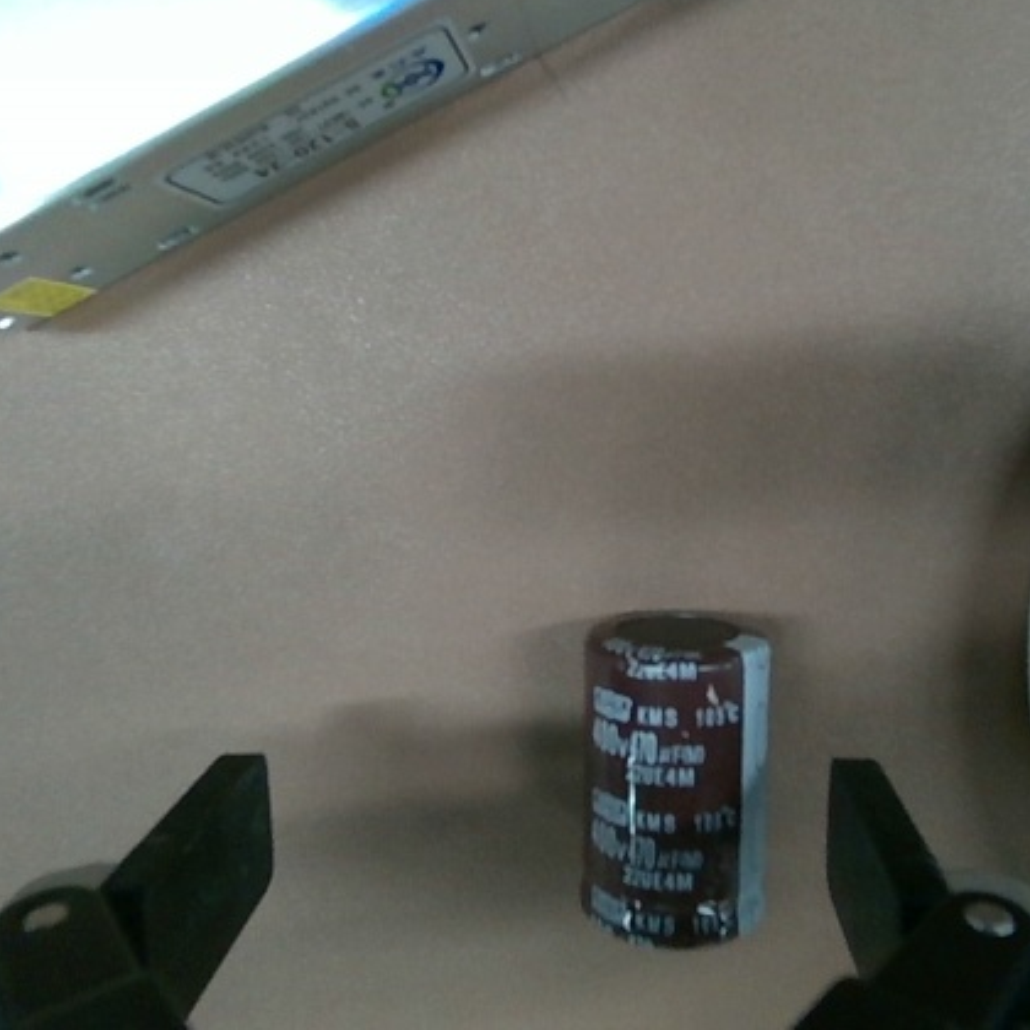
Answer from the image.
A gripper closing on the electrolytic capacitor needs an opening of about 2.9 cm.
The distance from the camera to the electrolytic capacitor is 14.6 cm.
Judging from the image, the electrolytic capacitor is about 5.2 cm long.
